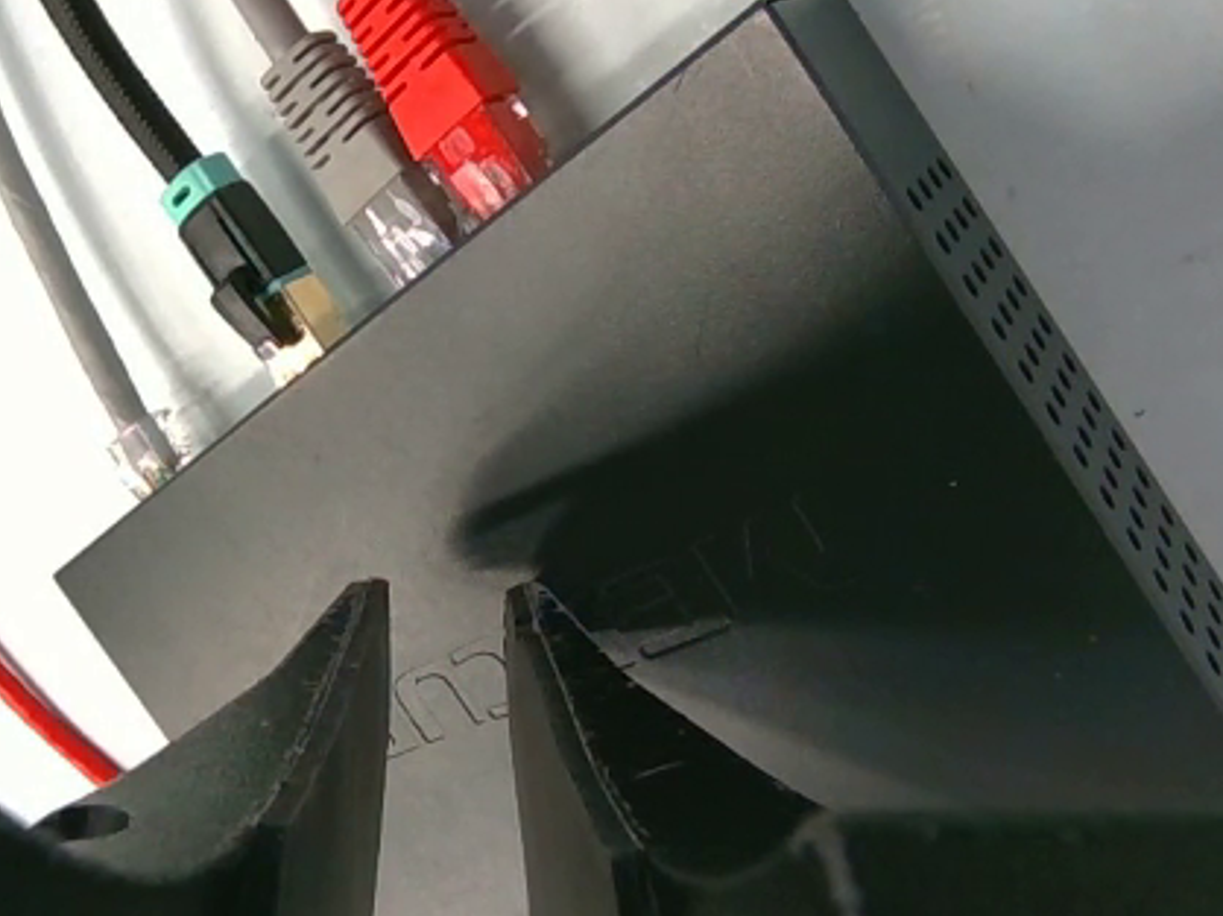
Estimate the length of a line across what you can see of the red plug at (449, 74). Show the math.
True size ≈ 1.4 cm
Edge pixels: (396, 119), (486, 44)
Size in the image = sqrt((486 - 396)^2 + (119 - 44)^2) = 117 px
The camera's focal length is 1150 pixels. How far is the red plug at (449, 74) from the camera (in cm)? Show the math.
Distance from the camera = focal length * true size / size in the image = 1150 * 1.4 / 117 = 13.8 cm
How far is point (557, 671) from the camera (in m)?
0.107
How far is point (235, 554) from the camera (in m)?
0.180
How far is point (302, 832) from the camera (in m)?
0.073
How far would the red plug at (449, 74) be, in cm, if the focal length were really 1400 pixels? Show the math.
Distance from the camera = focal length * true size / size in the image = 1400 * 1.4 / 117 = 16.8 cm
